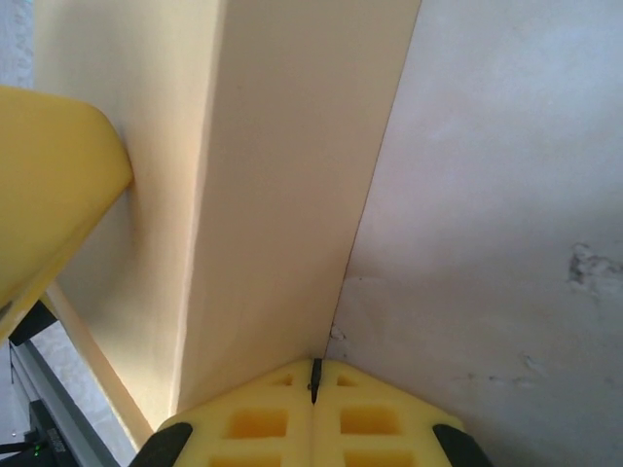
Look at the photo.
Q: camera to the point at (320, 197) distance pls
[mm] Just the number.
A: 74
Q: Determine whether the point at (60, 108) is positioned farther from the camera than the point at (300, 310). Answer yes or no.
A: no
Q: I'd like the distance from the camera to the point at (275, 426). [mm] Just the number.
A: 71
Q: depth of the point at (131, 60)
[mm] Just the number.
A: 74
